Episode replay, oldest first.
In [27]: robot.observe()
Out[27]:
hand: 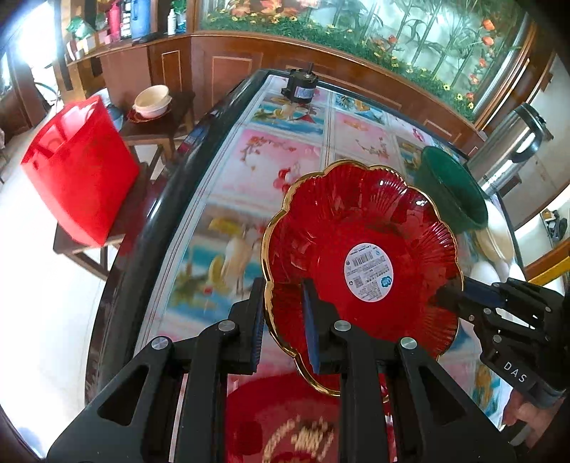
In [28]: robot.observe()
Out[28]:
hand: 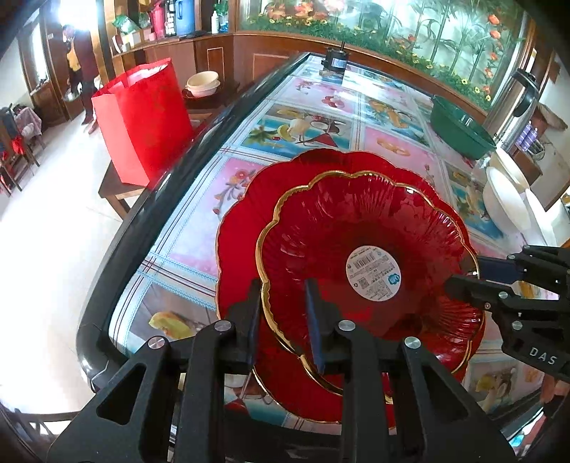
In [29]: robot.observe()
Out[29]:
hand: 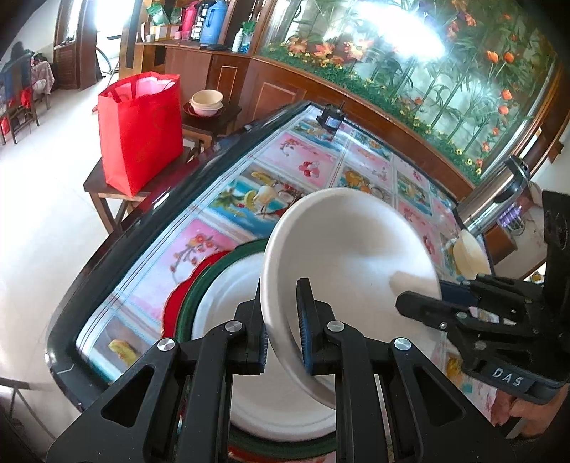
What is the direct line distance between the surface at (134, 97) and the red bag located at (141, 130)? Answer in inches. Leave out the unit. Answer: 9
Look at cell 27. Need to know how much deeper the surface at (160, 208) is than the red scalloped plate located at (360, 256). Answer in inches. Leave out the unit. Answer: 3
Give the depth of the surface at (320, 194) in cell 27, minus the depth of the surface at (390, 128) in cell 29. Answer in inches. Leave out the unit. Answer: -37
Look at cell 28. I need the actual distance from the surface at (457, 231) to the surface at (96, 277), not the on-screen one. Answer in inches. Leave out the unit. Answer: 12
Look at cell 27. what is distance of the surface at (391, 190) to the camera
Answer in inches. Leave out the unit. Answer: 6
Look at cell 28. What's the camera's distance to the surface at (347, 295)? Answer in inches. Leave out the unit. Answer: 5
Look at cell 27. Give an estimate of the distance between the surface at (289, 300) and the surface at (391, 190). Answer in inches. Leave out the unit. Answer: 5
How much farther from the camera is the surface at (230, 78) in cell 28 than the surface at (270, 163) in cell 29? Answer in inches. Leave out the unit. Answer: 32
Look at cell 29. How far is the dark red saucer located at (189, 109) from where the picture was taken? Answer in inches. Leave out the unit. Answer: 33
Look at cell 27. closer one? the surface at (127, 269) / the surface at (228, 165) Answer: surface at (127, 269)
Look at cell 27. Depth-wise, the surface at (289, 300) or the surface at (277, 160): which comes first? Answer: surface at (289, 300)
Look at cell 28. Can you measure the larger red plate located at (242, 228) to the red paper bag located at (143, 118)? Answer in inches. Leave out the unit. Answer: 18
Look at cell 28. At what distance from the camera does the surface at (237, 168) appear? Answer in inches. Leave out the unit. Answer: 8
